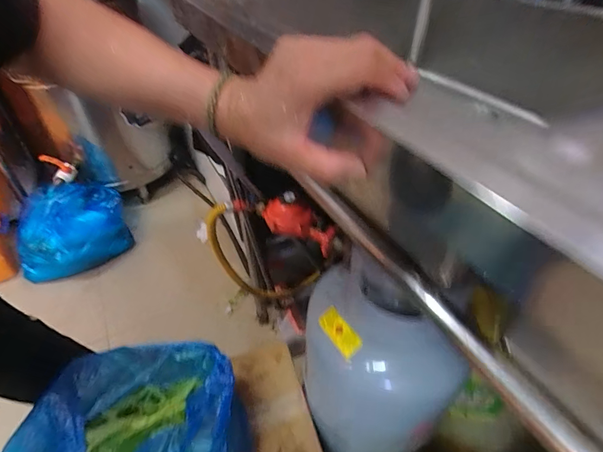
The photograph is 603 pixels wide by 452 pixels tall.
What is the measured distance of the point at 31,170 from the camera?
58.19 inches

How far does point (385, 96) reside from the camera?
239 millimetres

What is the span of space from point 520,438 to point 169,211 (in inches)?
50.35

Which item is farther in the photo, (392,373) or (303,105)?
(392,373)

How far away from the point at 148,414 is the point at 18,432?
0.169m

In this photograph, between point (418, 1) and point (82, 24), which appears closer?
point (82, 24)

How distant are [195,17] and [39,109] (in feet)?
3.464

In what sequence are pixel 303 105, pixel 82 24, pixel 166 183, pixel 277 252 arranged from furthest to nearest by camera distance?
pixel 166 183 > pixel 277 252 > pixel 82 24 > pixel 303 105

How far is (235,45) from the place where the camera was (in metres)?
0.333

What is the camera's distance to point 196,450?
50.6cm

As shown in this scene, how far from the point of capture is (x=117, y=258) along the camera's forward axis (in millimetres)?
1315

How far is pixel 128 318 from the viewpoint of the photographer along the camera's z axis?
1211 millimetres

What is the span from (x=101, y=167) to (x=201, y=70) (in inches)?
48.35

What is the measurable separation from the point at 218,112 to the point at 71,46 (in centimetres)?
13.0

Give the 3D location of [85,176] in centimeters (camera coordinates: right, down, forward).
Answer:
(-78.8, -17.9, 130.3)

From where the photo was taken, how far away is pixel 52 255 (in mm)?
1101

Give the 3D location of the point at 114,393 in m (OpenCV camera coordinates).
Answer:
(-0.307, 0.275, 0.588)

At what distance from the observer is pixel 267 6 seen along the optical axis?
49.8 centimetres

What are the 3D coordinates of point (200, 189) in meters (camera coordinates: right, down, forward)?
(-0.410, -0.146, 1.449)

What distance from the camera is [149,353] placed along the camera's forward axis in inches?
25.32

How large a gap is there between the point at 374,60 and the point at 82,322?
1282 millimetres

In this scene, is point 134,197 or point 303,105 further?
point 134,197

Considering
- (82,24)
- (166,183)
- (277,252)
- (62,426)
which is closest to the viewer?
(82,24)
